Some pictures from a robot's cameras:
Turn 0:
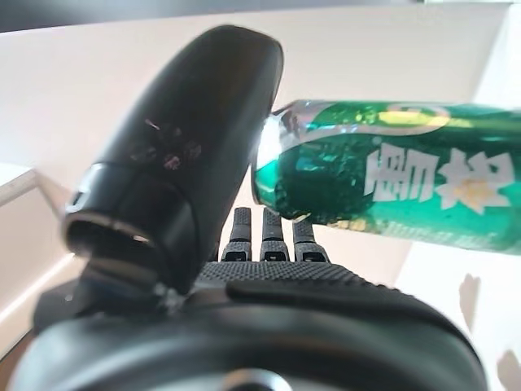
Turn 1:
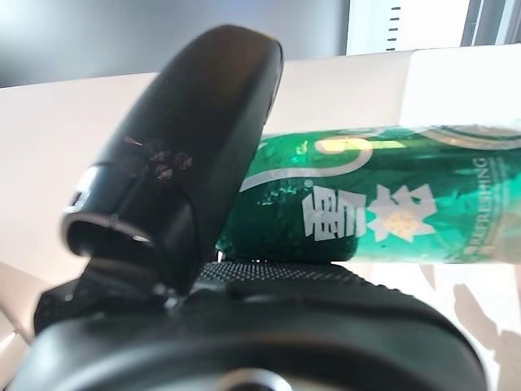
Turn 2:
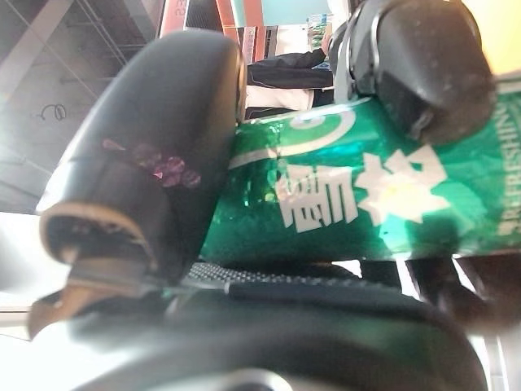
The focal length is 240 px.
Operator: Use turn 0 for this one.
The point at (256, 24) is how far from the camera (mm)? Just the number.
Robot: 260
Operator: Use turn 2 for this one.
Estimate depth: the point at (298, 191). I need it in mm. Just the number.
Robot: 69
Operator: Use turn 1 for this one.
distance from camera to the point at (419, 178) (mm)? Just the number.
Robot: 76
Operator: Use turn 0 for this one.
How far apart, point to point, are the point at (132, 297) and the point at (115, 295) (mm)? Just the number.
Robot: 3
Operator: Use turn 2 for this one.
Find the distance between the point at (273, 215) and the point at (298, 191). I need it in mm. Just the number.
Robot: 10
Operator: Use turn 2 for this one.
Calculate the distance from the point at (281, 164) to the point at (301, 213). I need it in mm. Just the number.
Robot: 15
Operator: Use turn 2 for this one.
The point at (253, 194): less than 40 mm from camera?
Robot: nope
